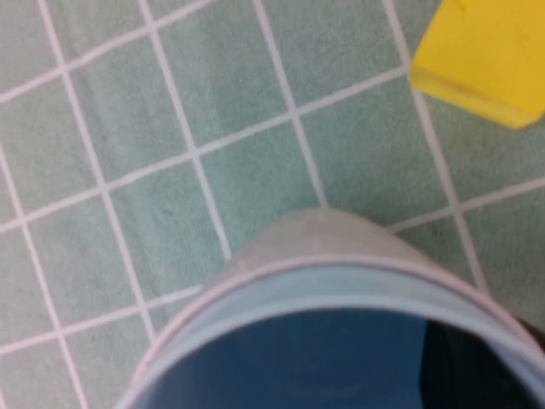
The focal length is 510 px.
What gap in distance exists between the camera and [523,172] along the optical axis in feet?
0.569

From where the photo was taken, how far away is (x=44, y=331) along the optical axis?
22.3cm

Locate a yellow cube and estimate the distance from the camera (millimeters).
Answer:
(485,60), 140 millimeters

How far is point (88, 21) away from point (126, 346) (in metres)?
0.134

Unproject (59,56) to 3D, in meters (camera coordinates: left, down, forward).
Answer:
(0.085, -0.064, 0.213)

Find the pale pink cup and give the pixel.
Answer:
(315, 239)

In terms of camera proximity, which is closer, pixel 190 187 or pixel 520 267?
pixel 520 267

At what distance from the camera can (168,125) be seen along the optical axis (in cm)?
20.3

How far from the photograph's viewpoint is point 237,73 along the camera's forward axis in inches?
7.75

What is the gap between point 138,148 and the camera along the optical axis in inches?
8.17

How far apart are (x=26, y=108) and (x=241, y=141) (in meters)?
0.096

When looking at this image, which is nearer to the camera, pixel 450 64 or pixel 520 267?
pixel 450 64

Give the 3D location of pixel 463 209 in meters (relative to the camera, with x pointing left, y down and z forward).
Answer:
(-0.068, -0.001, 0.179)

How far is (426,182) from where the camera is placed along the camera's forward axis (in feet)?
0.593

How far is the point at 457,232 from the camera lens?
179 mm

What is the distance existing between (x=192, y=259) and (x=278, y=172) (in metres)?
0.049

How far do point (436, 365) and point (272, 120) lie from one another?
4.58 inches

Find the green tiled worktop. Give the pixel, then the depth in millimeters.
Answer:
(129,153), 209 millimeters

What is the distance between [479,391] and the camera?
0.080 m

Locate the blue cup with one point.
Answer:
[341, 359]
